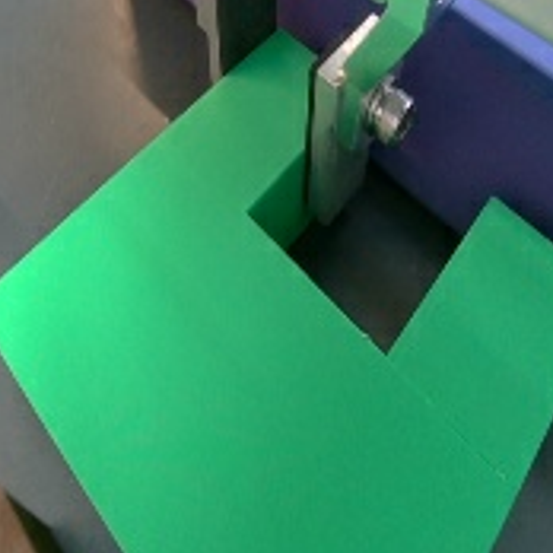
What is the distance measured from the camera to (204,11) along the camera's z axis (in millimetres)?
138

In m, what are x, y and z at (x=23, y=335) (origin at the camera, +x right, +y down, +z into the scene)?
(-0.057, 0.010, 0.110)

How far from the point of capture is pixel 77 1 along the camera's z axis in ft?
0.628

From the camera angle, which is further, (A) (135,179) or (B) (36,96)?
(B) (36,96)

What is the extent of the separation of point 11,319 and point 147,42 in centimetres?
10.4

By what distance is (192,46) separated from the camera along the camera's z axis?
0.185 m

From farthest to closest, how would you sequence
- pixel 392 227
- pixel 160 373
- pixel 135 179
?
pixel 392 227, pixel 135 179, pixel 160 373

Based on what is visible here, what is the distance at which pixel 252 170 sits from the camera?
5.22 inches

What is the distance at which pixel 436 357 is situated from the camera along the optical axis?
11.3 centimetres

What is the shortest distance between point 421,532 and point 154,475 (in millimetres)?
52

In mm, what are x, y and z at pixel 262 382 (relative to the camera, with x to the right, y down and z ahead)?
(-3, 17, 108)

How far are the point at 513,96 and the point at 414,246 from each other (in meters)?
0.047

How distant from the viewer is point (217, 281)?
0.388 ft

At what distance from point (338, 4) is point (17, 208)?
0.108 m

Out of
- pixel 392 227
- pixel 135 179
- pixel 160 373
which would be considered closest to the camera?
pixel 160 373

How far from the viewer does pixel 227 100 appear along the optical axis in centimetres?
14.3

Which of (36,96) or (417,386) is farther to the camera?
(36,96)

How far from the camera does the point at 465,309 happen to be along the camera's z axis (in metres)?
0.118

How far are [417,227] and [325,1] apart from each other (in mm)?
59

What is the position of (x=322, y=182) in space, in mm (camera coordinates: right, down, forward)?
(13, -20, 140)

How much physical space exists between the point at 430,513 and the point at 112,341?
0.235ft

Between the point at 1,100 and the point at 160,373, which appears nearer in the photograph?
the point at 160,373

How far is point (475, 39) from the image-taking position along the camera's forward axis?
0.382ft
